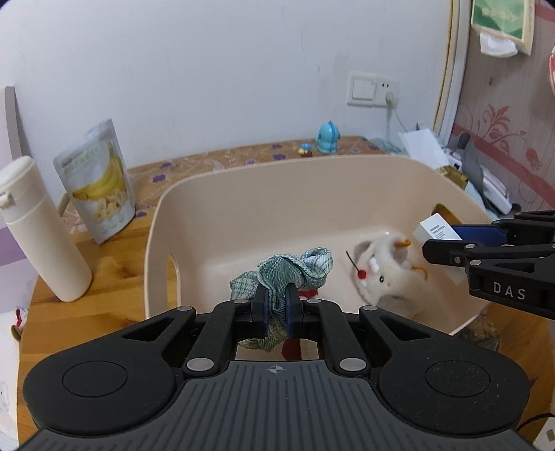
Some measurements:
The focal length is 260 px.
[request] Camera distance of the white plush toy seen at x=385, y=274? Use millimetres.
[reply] 234 millimeters.
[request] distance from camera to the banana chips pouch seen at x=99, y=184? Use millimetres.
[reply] 301 millimeters.
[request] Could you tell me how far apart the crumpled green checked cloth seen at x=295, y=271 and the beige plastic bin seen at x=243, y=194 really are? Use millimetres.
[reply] 136 millimeters.
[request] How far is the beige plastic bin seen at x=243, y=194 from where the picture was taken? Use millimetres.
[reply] 258 millimeters.
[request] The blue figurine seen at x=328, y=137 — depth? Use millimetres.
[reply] 522 millimeters.
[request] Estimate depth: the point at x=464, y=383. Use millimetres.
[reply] 43 millimeters.
